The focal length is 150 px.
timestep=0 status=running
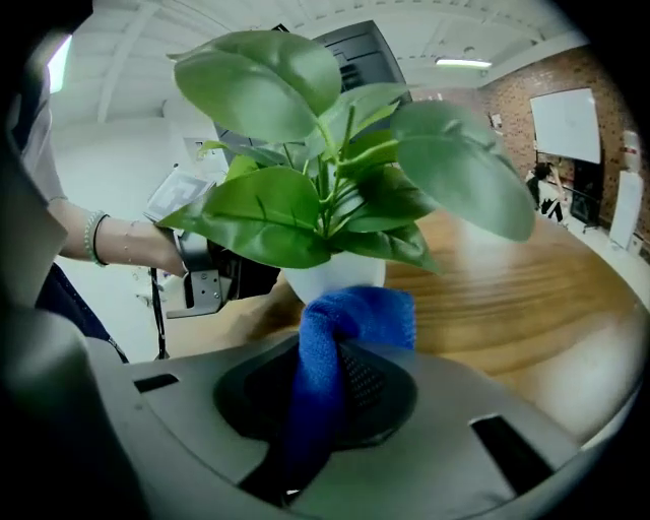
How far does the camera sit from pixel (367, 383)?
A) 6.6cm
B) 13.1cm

A) 6.6cm

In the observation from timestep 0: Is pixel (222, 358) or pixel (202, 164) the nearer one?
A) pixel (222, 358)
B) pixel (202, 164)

A) pixel (222, 358)

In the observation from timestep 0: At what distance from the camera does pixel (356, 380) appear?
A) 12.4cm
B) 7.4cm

B) 7.4cm

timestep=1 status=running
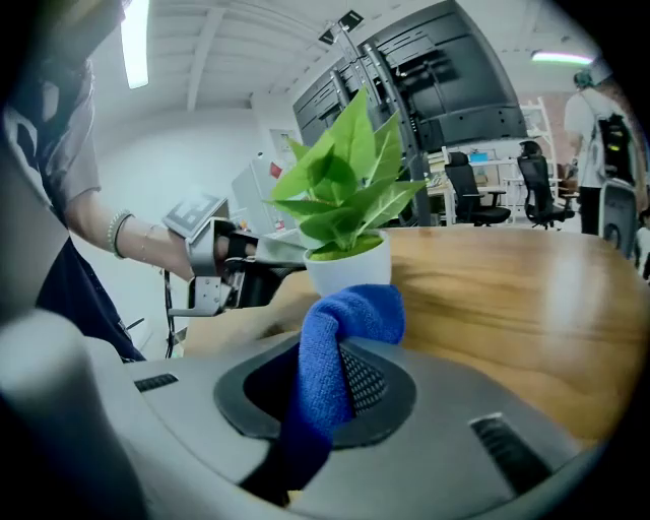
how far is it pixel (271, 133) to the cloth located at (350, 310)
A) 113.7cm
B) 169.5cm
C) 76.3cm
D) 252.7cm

D) 252.7cm

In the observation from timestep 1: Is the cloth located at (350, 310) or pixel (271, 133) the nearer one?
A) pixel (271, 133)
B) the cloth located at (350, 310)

B) the cloth located at (350, 310)

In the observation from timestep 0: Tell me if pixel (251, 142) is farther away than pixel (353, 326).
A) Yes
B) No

A) Yes

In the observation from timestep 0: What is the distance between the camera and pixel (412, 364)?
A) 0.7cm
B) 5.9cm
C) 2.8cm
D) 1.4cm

B) 5.9cm

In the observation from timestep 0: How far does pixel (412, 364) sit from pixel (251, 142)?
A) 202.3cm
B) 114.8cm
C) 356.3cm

B) 114.8cm

